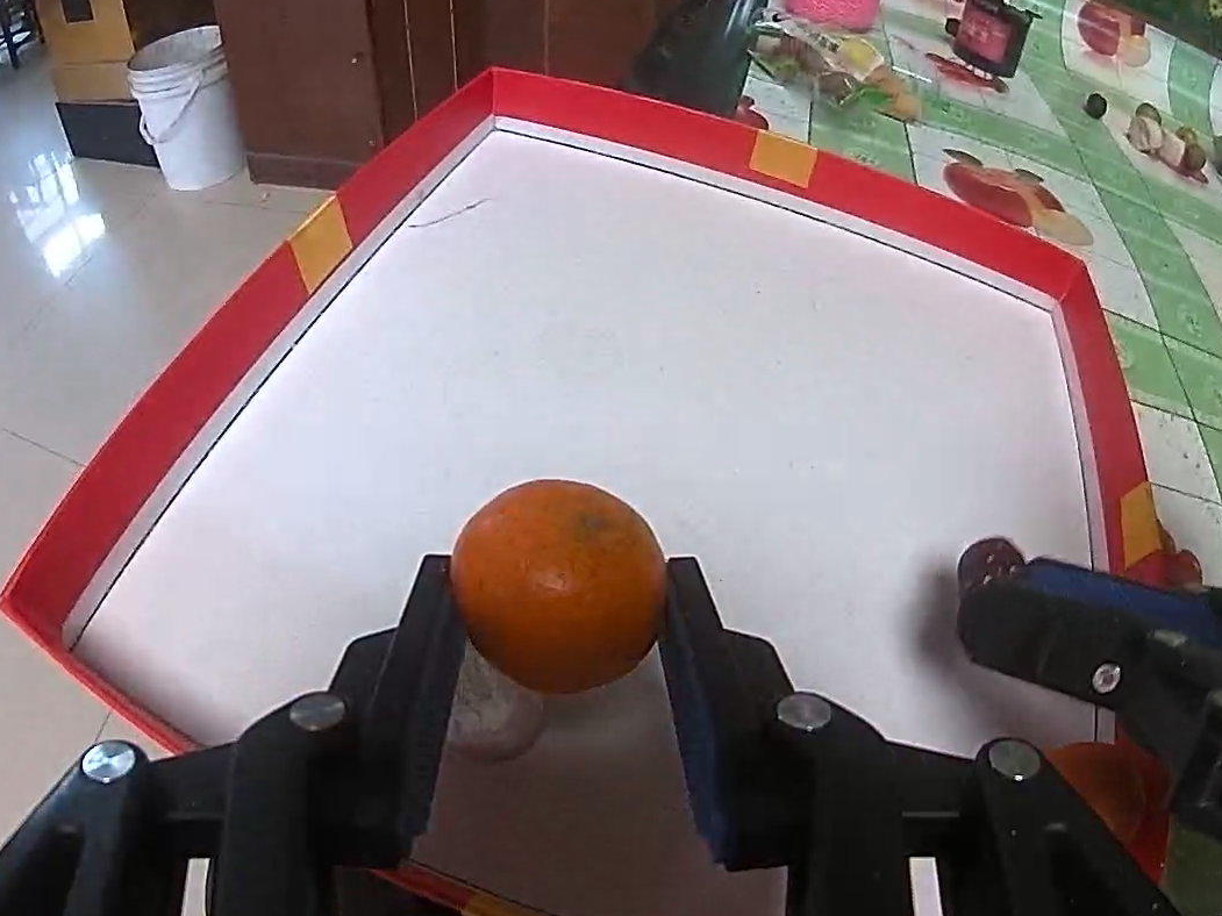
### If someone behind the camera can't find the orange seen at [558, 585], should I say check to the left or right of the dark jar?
left

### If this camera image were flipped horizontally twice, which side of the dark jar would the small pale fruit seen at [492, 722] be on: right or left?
left

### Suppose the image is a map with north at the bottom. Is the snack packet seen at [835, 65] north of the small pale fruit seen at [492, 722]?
no

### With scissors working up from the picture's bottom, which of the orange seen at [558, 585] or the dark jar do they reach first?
the orange

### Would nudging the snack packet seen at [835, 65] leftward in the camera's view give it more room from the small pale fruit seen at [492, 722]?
no

